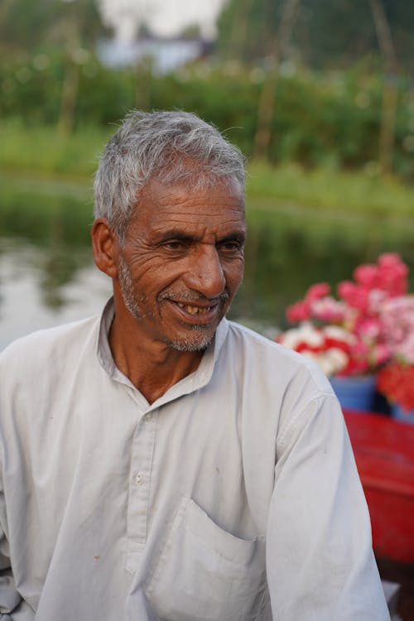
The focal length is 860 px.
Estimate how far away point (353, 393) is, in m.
3.303
